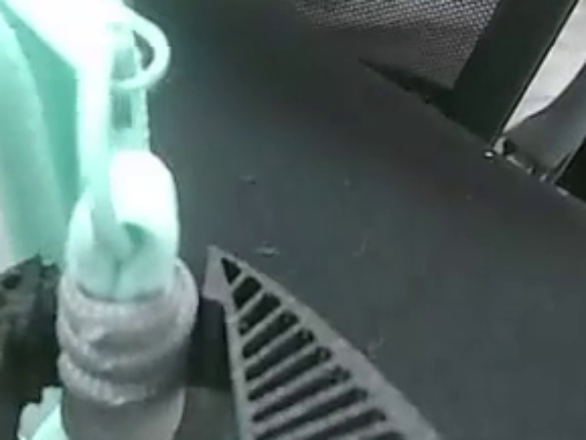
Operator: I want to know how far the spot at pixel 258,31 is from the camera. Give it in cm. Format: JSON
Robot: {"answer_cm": 46.9}
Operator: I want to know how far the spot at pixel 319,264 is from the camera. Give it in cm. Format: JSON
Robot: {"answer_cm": 36.3}
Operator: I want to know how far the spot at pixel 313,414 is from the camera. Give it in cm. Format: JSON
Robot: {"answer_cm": 10.0}
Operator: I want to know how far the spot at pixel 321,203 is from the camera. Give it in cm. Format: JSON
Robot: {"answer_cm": 38.8}
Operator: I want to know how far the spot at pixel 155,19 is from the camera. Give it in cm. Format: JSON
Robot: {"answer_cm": 45.1}
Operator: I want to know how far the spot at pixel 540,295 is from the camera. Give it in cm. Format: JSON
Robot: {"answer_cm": 38.8}
